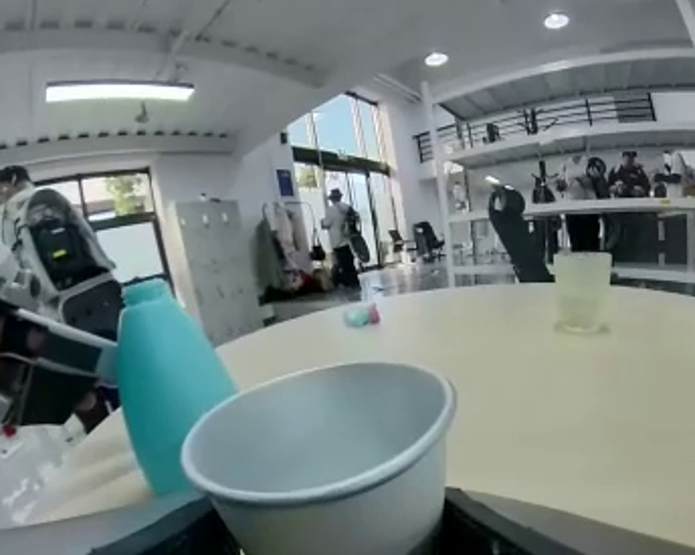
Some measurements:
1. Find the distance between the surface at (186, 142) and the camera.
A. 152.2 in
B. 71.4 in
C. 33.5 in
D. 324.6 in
A.
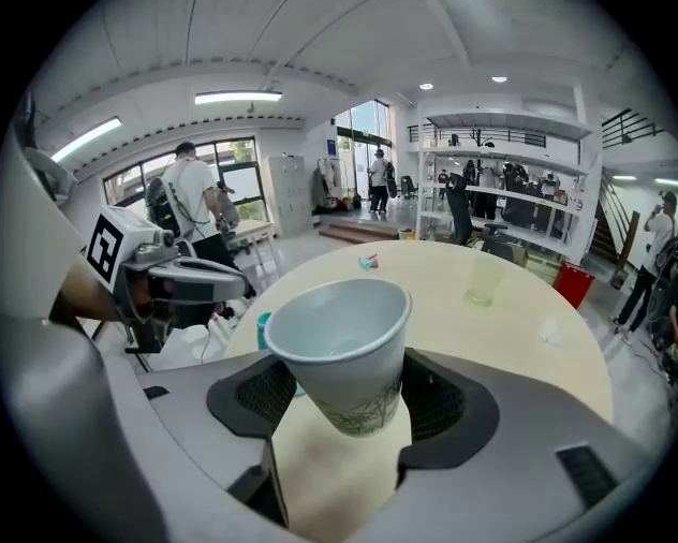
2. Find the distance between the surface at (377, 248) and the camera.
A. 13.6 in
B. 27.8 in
B.
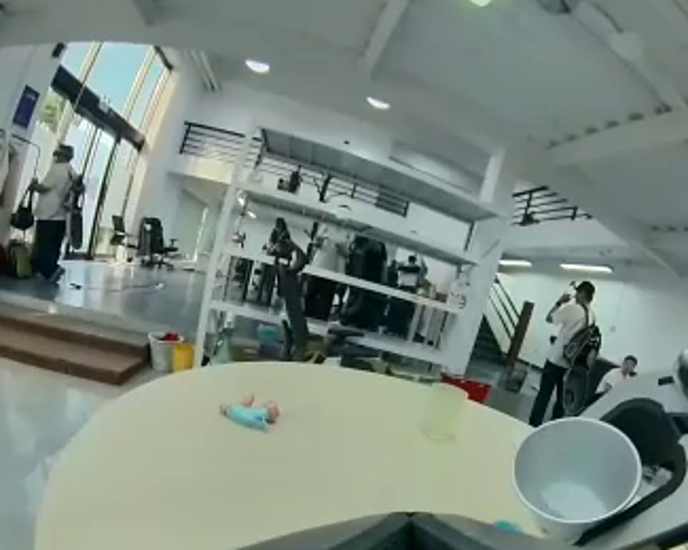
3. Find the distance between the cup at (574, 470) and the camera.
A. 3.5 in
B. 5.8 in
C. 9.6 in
B.
